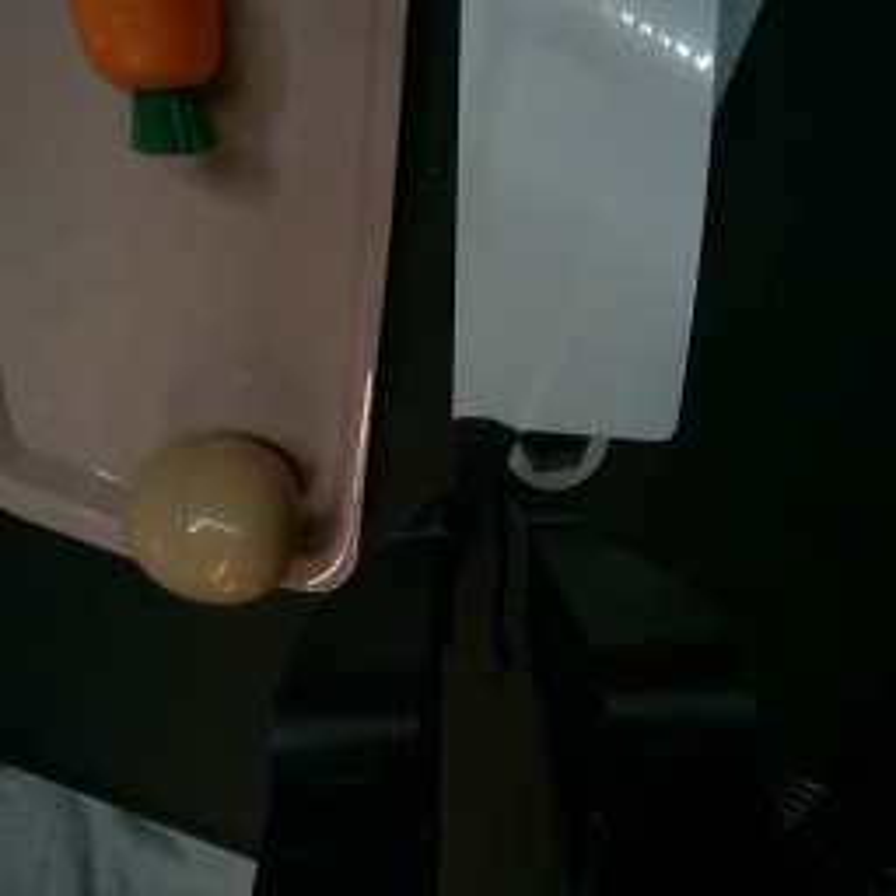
[INFO] nearest to cam (the toy carrot at pixel (148, 43)|the beige ball at pixel (211, 519)): The toy carrot.
[INFO] width across the beige ball at pixel (211, 519): 5.3 cm.
[INFO] depth of the pink cutting board at pixel (246, 281): 16.9 cm.
